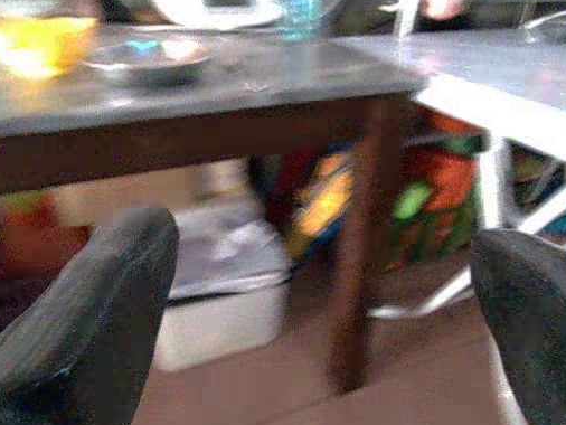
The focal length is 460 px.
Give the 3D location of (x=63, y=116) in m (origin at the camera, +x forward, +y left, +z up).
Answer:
(0.478, 0.232, 0.101)

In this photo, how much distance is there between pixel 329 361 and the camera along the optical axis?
101.8 cm

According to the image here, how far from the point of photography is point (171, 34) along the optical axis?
0.87 m

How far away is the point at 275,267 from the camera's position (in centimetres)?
100.0

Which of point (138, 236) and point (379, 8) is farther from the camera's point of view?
point (379, 8)

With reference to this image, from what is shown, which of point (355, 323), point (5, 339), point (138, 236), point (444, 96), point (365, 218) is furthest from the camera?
point (355, 323)

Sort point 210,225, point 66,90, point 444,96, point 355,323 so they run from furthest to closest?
point 210,225 → point 355,323 → point 444,96 → point 66,90

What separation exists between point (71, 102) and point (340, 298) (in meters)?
0.60

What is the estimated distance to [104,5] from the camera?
93.0 centimetres

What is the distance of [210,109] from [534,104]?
386 millimetres

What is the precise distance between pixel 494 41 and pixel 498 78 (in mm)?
331

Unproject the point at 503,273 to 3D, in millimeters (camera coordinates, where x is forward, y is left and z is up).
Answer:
(88, -44, -12)

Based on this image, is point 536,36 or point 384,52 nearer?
point 384,52

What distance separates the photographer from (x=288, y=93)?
1.847ft

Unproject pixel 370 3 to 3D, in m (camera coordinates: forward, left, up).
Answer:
(1.069, -0.210, 0.500)

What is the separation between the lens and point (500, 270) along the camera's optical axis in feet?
0.29

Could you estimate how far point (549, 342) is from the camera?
73mm

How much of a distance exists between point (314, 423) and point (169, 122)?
2.360 ft

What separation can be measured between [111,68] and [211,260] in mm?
544

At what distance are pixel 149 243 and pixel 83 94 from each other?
1.677ft

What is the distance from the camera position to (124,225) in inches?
3.46

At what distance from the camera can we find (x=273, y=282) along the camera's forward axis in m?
1.00

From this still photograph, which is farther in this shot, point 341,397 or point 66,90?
point 341,397
